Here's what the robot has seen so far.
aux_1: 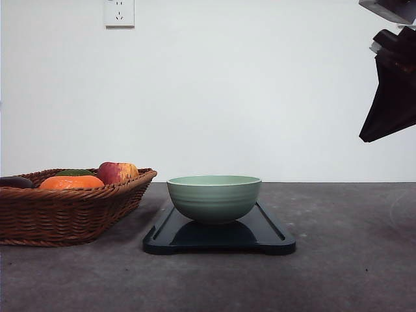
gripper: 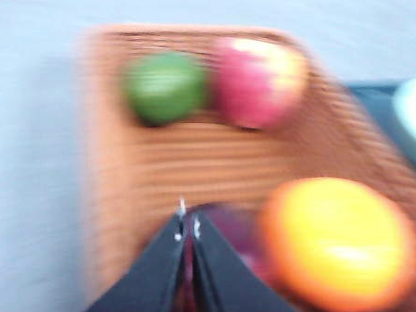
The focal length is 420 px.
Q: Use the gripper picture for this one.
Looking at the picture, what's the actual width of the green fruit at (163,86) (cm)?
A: around 6.7cm
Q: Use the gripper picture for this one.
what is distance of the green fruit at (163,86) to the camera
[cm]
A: around 32.3cm
